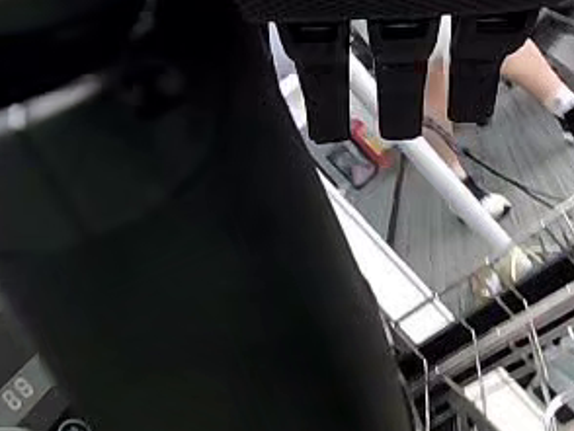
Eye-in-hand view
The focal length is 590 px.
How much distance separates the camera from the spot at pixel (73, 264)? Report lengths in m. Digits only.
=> 0.055
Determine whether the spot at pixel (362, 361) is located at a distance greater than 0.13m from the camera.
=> no
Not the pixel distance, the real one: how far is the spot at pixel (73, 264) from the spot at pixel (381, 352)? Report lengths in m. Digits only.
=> 0.038
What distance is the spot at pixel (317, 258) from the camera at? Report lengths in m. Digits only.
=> 0.063
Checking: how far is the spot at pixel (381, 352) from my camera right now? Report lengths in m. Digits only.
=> 0.074
